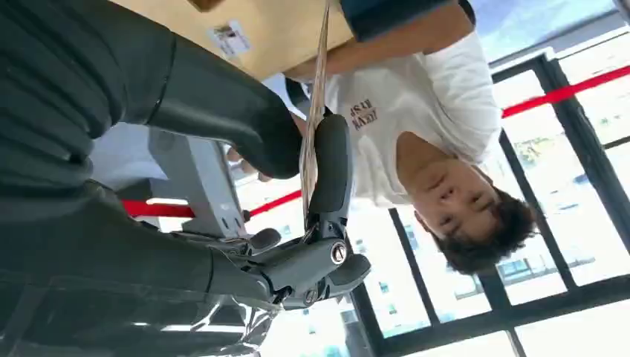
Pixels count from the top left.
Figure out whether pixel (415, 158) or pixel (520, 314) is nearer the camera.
pixel (415, 158)

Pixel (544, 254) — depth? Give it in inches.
109.1

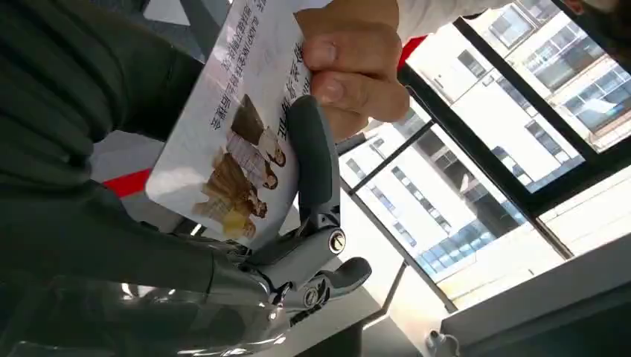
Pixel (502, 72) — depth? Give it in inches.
104.9

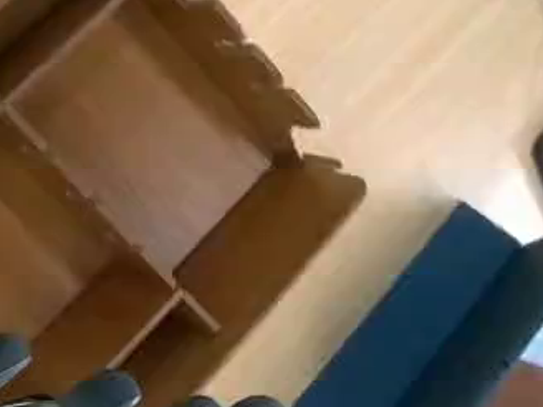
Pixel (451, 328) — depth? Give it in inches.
23.7

